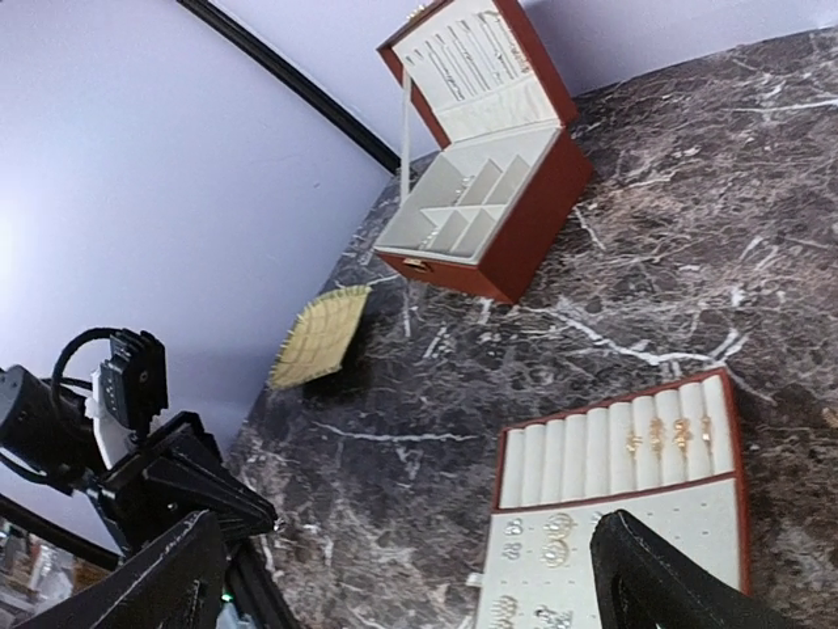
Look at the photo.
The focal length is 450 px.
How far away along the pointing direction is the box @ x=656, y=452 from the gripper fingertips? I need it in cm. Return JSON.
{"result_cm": 9.4}

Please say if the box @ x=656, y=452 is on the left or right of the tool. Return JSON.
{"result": "right"}

